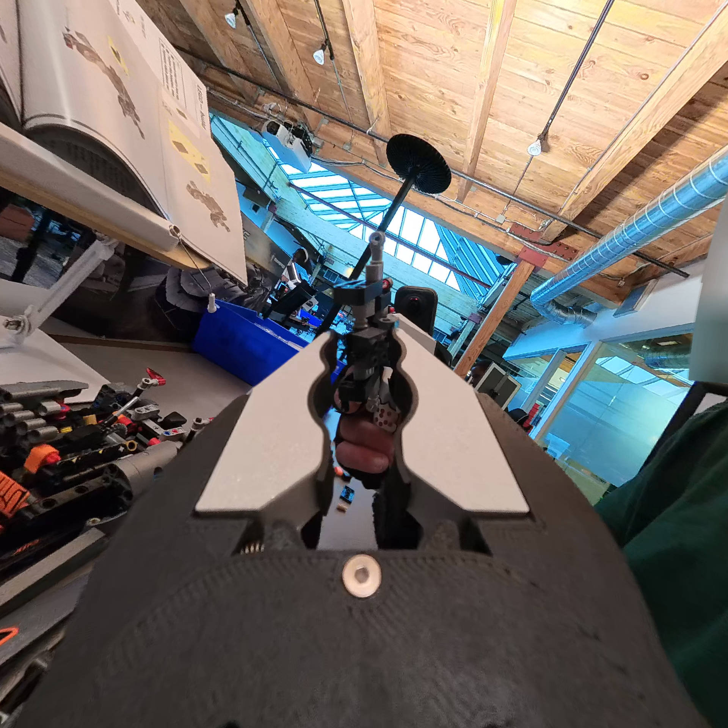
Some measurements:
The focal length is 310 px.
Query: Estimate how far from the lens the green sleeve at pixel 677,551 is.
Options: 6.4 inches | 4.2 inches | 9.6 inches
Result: 9.6 inches
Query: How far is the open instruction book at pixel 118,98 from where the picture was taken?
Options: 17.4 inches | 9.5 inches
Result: 9.5 inches
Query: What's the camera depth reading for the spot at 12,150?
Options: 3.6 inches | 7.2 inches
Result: 7.2 inches
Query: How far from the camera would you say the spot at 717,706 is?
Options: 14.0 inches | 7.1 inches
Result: 7.1 inches
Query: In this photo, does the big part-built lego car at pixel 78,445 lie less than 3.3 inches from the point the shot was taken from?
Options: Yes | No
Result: No
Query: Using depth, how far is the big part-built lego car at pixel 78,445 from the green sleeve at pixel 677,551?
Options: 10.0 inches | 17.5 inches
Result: 17.5 inches
